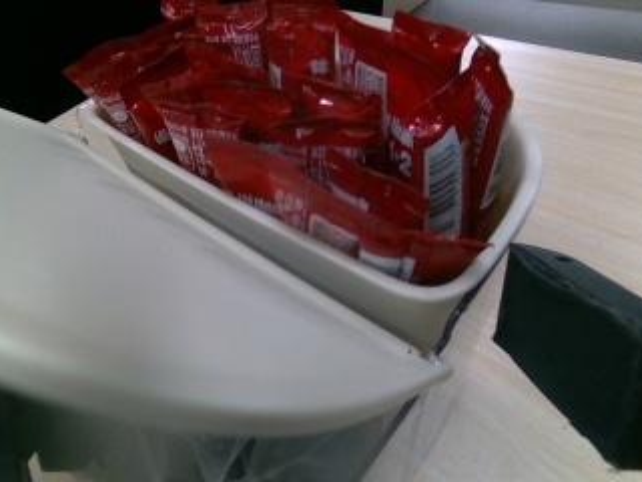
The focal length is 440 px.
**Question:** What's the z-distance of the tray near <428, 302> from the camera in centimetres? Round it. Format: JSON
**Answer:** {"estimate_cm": 9}

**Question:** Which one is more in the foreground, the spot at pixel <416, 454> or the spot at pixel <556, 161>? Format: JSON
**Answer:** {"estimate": "spot at pixel <416, 454>"}

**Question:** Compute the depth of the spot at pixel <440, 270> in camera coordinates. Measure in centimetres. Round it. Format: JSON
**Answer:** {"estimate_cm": 10}

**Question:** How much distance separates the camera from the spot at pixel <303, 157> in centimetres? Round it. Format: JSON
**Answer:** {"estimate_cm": 11}

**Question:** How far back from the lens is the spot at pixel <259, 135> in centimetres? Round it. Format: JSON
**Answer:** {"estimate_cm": 12}

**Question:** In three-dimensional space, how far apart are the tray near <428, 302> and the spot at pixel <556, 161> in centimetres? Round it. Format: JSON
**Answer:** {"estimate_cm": 27}

